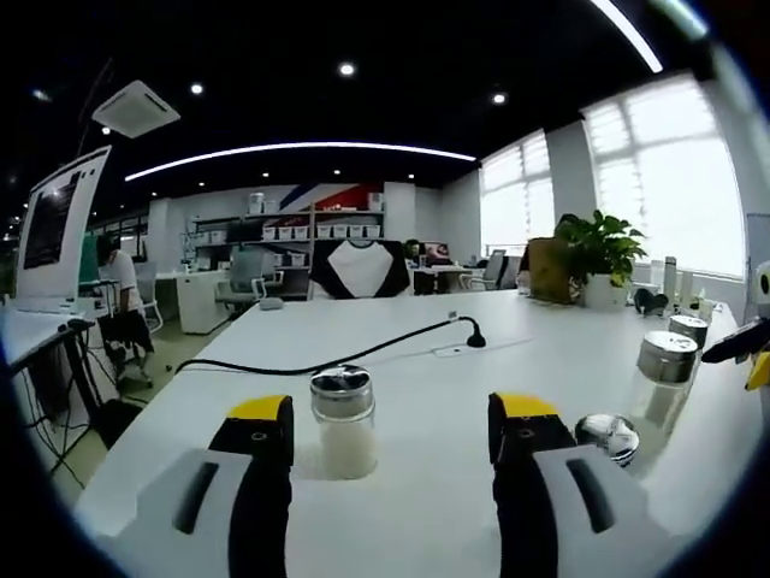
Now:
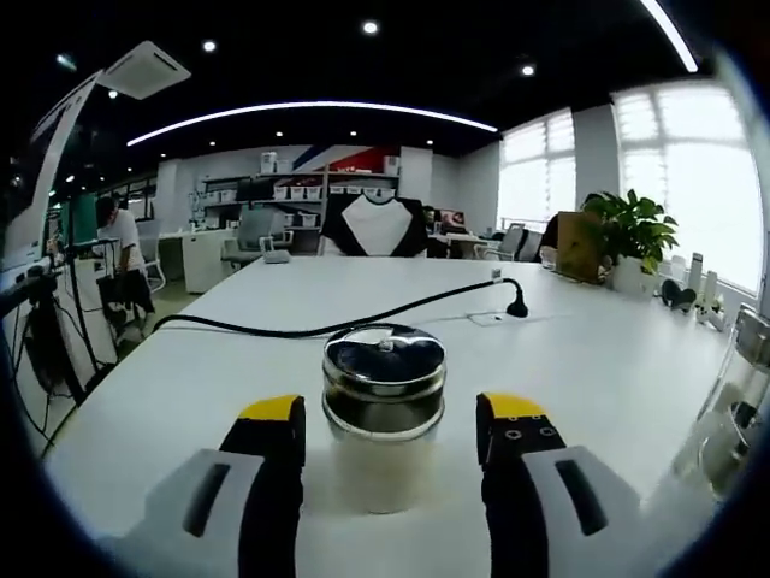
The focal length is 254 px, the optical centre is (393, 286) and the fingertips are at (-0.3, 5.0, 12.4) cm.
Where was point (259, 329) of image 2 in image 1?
[262, 368]
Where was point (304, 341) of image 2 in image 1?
[300, 377]
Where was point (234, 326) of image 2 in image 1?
[241, 367]
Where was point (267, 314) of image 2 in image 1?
[267, 355]
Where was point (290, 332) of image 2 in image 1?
[288, 371]
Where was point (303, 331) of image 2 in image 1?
[299, 370]
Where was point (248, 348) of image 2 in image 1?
[256, 383]
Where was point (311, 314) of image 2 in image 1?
[303, 354]
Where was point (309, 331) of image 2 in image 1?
[304, 369]
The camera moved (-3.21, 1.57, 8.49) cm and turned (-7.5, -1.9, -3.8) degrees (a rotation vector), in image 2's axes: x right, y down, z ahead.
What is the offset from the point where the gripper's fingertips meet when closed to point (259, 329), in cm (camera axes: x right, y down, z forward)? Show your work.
Same point in image 1: (262, 368)
Lens distortion: too large to triangulate
Depth ≈ 26.2 cm
Right of the camera ≈ -15.6 cm
Down from the camera ≈ 5.0 cm
From the fingertips = (right, down, depth) − fingertips = (-15.6, 5.0, 26.2) − (-0.3, 5.0, 12.4) = (-15.3, 0.0, 13.8) cm
Between the fingers? no
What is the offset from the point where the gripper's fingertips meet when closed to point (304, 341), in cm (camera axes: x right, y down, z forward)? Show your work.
Same point in image 1: (300, 377)
Lens distortion: small
Without the rotation = (300, 377) rotated by (7.5, 1.9, 3.8) degrees = (308, 334)
Shift in y = 334 − 341 = -7 px, too small to triangulate
Depth ≈ 26.0 cm
Right of the camera ≈ -9.6 cm
Down from the camera ≈ 6.0 cm
From the fingertips = (right, down, depth) − fingertips = (-9.6, 6.0, 26.0) − (-0.3, 5.0, 12.4) = (-9.3, 1.0, 13.6) cm
Between the fingers? no
